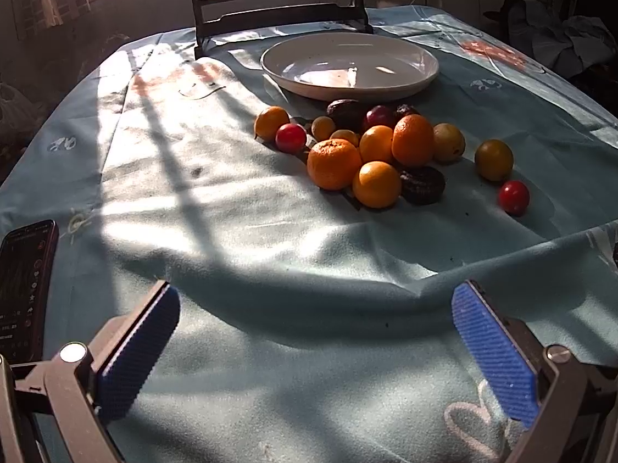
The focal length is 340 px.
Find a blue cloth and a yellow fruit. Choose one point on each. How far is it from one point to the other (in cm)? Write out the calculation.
Blue cloth: at (316, 401), depth ~ 14.6 cm
Yellow fruit: at (450, 144), depth ~ 30.2 cm
Gap in the image plane ~ 19.7 cm
Depth gap = 30.2 - 14.6 = 15.6 cm
Distance = sqrt(gap in the image plane**2 + depth gap**2) = sqrt(19.7**2 + 15.6**2) = 25.1 cm
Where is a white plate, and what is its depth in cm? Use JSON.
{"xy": [325, 65], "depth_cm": 50.5}
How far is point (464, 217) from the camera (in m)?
0.257
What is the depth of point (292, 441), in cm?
12.7
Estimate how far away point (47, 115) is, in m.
1.039
